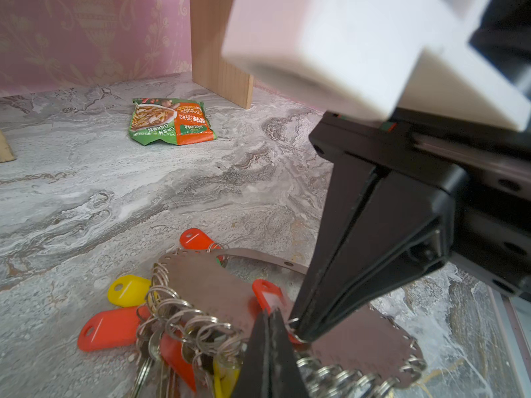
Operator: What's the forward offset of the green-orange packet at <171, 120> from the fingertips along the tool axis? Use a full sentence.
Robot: The remaining forward travel before the fingers are even with the green-orange packet at <171, 120> is 31.6 cm.
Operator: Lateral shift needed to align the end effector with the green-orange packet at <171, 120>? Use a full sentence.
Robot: The left/right displacement of the green-orange packet at <171, 120> relative to the tool tip is 15.4 cm to the left.
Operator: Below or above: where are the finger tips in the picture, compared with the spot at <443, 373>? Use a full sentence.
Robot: The finger tips appear above the spot at <443, 373> in the picture.
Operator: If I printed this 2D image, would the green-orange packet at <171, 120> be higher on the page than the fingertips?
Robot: Yes.
